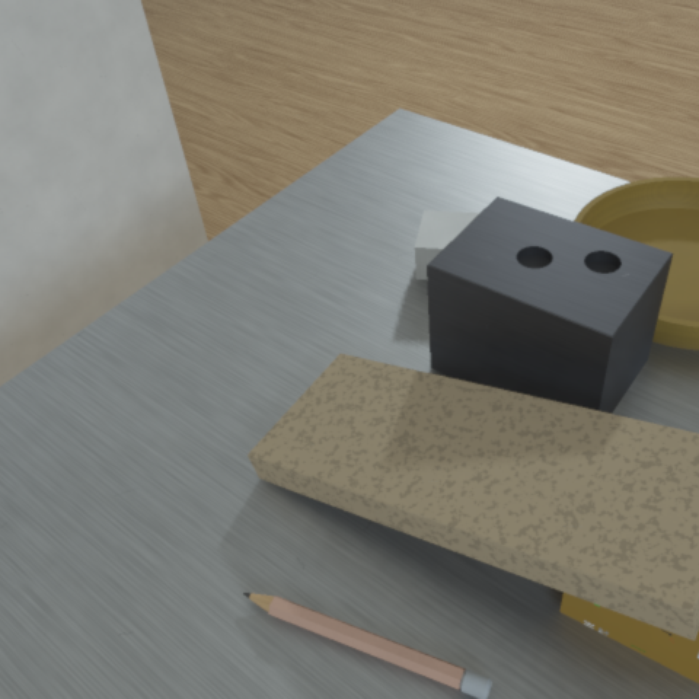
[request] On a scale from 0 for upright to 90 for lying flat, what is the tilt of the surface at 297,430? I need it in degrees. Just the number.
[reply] 77
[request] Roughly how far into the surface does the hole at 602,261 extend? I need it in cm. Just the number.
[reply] 0.6
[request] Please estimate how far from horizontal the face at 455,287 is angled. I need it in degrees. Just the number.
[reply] 90
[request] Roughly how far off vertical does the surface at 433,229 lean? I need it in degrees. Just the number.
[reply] 90
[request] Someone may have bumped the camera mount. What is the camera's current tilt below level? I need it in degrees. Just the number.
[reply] 45
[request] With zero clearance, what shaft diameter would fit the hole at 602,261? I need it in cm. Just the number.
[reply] 1.5
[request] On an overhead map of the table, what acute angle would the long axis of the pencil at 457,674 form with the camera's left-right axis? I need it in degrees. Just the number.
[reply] 25
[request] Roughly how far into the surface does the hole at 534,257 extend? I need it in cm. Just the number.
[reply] 0.5
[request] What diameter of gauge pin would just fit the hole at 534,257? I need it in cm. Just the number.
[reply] 1.5
